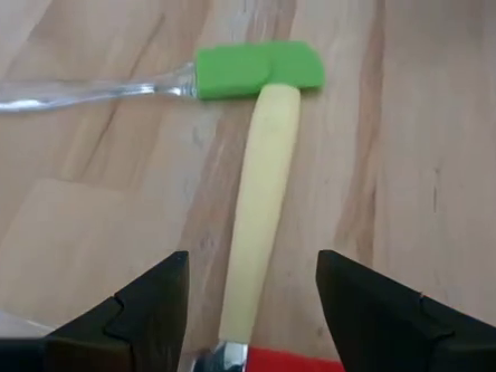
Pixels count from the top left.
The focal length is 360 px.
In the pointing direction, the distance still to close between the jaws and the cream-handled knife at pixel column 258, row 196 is 3.4cm.
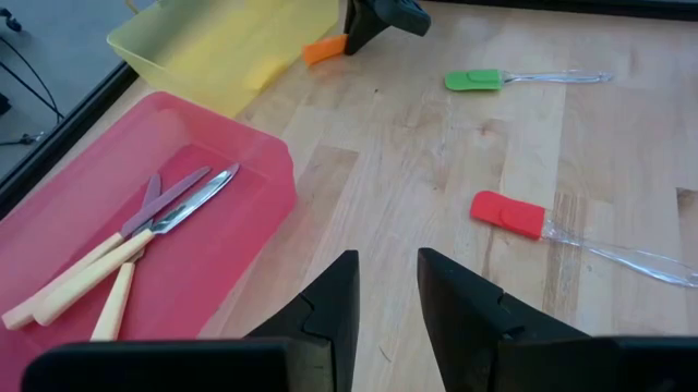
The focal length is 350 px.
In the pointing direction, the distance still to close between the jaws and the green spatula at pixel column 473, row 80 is 32.1cm.
